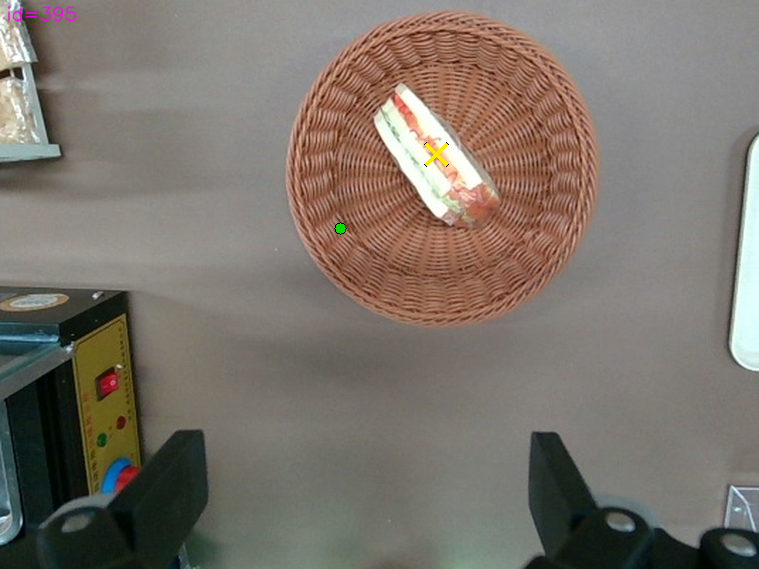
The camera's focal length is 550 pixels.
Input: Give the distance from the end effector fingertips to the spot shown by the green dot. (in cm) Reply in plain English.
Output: It measures 42.2 cm.
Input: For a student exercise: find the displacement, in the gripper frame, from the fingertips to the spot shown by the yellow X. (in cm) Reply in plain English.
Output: The move is 3.4 cm right, 9.3 cm up and 32.7 cm forward.
